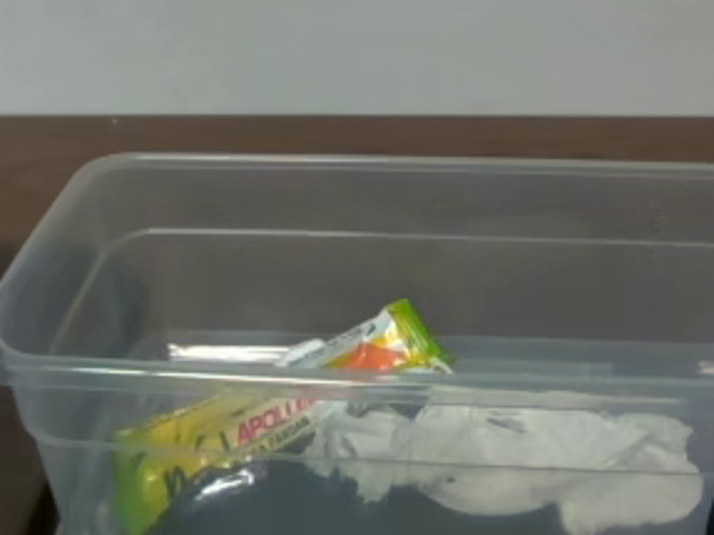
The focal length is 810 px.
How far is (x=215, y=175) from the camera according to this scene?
12.48 inches

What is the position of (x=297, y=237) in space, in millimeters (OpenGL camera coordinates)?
(-25, 13, -334)

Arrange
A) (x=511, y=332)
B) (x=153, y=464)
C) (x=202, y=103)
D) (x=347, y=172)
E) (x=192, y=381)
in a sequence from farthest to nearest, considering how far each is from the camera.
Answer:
1. (x=202, y=103)
2. (x=511, y=332)
3. (x=347, y=172)
4. (x=153, y=464)
5. (x=192, y=381)

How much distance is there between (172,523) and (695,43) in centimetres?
52.0

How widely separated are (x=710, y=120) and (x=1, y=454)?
0.55 metres

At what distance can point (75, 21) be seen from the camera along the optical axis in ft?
1.90

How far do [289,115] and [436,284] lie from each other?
0.31 metres

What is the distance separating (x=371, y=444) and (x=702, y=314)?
0.19 m

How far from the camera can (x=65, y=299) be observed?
278 millimetres

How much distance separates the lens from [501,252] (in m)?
0.34

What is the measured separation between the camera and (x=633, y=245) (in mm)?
332

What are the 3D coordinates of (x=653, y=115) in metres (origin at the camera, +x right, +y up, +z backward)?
(0.227, 0.117, -0.632)

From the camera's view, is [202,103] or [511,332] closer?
[511,332]

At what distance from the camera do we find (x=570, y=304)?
0.35 m

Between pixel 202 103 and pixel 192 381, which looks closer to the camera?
pixel 192 381

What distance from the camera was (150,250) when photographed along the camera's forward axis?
0.33 m

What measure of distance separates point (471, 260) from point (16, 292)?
7.12 inches

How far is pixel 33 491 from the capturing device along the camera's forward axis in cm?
30.4

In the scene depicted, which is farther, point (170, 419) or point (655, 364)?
point (655, 364)

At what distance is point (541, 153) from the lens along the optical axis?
57.4 centimetres

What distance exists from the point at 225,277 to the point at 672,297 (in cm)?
19.0

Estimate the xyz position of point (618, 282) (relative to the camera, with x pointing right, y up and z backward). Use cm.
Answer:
(10.8, -0.6, -34.6)

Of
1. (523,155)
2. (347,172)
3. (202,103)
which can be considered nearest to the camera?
(347,172)
